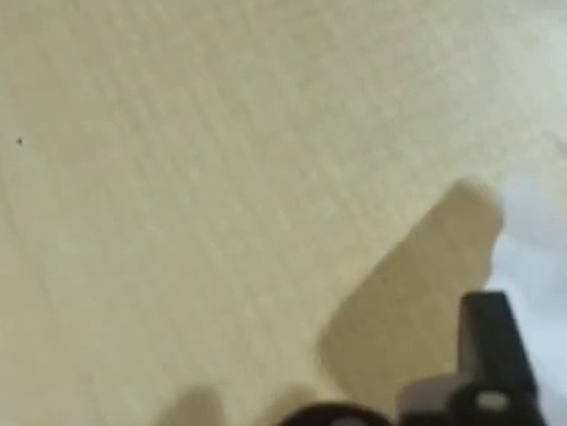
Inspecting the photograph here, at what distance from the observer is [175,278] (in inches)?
11.29

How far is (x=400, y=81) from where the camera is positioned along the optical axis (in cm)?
28.7

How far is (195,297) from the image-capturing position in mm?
287

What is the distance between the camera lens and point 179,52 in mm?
289

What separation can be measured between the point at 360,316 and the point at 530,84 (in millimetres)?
83

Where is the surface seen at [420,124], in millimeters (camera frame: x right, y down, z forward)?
(39, -25, 286)

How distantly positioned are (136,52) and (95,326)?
77 millimetres

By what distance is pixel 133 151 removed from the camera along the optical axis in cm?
28.8

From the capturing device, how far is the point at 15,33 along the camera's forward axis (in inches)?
11.42

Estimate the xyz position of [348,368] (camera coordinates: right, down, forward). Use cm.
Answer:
(1.9, 4.4, 28.5)

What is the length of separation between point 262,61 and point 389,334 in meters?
0.085

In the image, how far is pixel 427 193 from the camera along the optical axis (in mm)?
286

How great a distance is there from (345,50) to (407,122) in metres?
0.027

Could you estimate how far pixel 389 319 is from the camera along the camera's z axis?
0.285m

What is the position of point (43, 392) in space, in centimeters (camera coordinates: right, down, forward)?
(-6.6, 5.0, 28.7)

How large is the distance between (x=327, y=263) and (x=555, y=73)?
8.5cm

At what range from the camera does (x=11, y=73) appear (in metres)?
0.290
